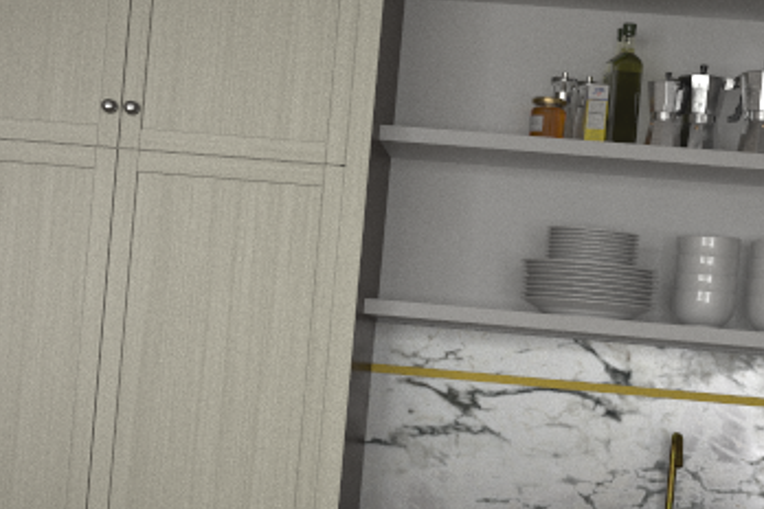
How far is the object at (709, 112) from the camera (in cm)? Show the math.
Opposite edges: (709, 67), (709, 149)
Physical span ≈ 18.1 cm
Apparent span = 149 - 67 = 82 px
Focal length ≈ 1950 px
Depth = focal length * physical span / apparent span = 1950 * 18.1 / 82 = 430.4 cm
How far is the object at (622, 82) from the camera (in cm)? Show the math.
Opposite edges: (623, 22), (623, 143)
Physical span ≈ 26.4 cm
Apparent span = 143 - 22 = 121 px
Depth = focal length * physical span / apparent span = 1950 * 26.4 / 121 = 425.5 cm
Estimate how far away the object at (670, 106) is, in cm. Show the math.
Opposite edges: (670, 74), (665, 146)
Physical span ≈ 15.3 cm
Apparent span = sqrt((670 - 665)^2 + (146 - 74)^2) = 72 px
Depth = focal length * physical span / apparent span = 1950 * 15.3 / 72 = 414.4 cm
